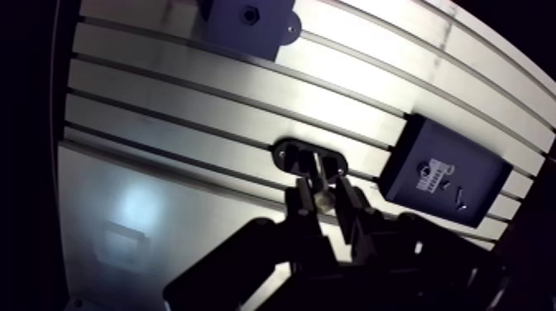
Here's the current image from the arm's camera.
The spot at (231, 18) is 7 centimetres above the table.
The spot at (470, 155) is 0 centimetres above the table.
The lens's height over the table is 38 centimetres.
